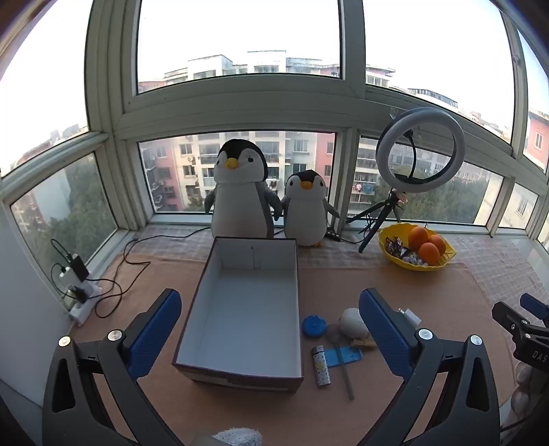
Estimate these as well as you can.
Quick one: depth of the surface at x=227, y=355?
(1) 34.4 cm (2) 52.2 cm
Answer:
1
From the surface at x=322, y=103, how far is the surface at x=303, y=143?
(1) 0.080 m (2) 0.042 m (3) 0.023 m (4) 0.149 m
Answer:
4
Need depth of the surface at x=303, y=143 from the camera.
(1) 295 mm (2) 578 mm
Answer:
2
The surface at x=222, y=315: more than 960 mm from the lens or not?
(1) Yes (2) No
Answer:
2
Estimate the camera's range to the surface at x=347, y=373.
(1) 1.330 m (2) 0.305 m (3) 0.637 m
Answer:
2
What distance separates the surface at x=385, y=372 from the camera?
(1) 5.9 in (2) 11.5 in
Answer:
2
